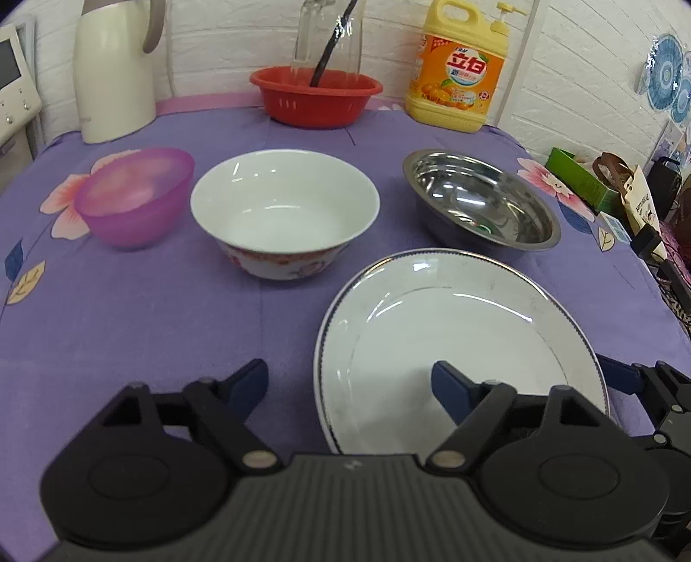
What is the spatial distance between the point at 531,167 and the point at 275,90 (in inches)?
16.10

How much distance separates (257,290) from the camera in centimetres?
19.4

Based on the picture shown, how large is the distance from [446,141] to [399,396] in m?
0.406

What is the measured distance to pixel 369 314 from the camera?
0.571 feet

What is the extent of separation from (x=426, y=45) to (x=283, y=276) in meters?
0.452

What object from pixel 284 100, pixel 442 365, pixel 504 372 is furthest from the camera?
pixel 284 100

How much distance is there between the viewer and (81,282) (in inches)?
6.62

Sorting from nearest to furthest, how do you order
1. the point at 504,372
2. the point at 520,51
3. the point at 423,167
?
the point at 504,372 < the point at 423,167 < the point at 520,51

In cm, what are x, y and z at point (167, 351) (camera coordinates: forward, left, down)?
(15.5, 10.5, 3.6)

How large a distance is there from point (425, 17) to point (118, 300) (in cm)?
61.0

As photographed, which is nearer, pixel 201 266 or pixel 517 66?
pixel 201 266

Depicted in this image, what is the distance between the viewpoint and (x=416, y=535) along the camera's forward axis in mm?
40

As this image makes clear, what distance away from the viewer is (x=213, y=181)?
187 millimetres

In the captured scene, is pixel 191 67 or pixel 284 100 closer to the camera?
pixel 284 100

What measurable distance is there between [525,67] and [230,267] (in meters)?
0.708

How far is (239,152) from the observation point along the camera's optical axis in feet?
1.027

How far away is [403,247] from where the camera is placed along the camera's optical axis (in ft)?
0.806

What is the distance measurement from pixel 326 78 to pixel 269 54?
15.9cm

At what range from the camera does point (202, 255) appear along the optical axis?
0.206 metres

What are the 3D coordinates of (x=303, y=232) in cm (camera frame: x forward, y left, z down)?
(22.1, 3.7, -3.8)

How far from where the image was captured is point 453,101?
1.472 feet

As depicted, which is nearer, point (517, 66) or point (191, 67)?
point (191, 67)

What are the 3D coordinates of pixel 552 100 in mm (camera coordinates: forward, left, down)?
(576, -474, -454)
